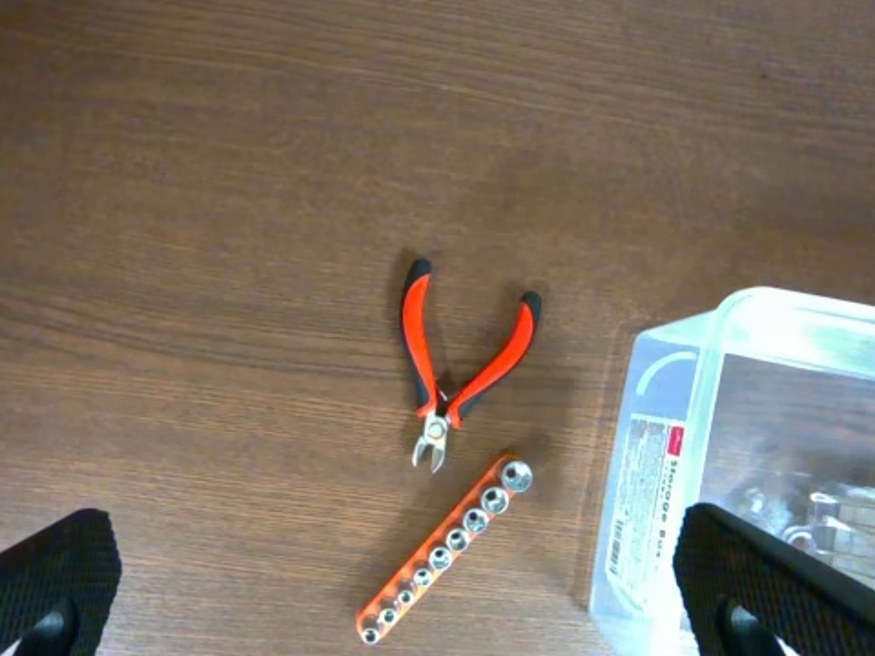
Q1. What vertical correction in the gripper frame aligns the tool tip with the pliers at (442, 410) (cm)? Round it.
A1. The gripper should go 10 cm down.

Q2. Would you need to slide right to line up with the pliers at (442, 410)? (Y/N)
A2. Y.

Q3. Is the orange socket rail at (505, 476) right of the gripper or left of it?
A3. Right.

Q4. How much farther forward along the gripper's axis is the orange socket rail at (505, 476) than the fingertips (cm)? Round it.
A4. 17 cm from the fingertips.

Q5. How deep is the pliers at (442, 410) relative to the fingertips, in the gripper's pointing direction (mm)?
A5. Close to 192 mm.

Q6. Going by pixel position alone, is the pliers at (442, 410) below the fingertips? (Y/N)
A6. N.

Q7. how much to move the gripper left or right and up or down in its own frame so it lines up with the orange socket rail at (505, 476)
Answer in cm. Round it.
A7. Shift 6 cm right and 13 cm down.

